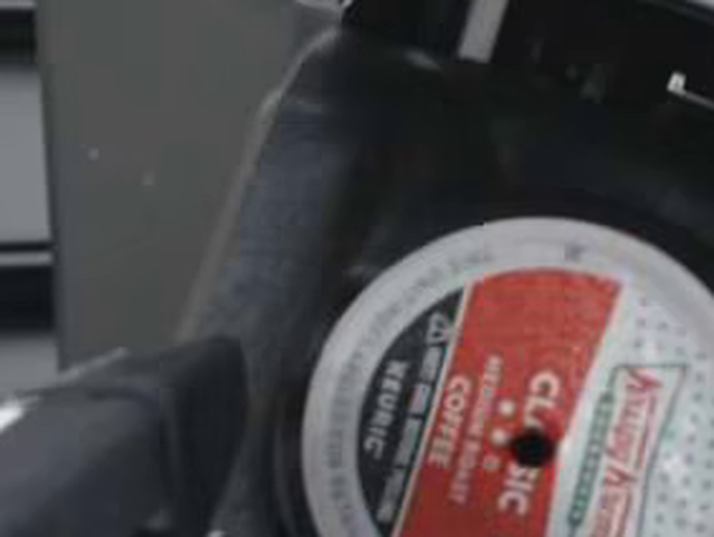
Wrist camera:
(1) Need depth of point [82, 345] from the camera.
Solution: 31.9 centimeters.
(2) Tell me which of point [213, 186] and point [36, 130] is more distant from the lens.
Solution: Point [36, 130].
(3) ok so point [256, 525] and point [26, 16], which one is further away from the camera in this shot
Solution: Point [26, 16].
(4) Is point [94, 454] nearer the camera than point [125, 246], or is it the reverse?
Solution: Point [94, 454].
